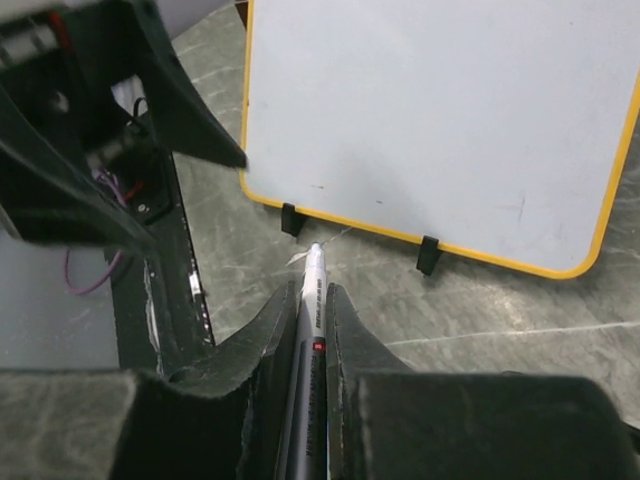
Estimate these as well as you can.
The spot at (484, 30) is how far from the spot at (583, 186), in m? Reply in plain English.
Measured in 3D, the distance from the spot at (583, 186) to the spot at (484, 30) is 0.134 meters.
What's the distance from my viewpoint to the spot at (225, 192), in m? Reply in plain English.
The spot at (225, 192) sits 0.539 meters from the camera.
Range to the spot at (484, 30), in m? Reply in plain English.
The estimated depth of the spot at (484, 30) from the camera is 0.319 meters.
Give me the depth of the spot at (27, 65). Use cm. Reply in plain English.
The range from the camera to the spot at (27, 65) is 24.1 centimeters.
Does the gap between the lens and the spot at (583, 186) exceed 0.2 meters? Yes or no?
Yes
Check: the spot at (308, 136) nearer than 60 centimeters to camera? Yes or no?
Yes
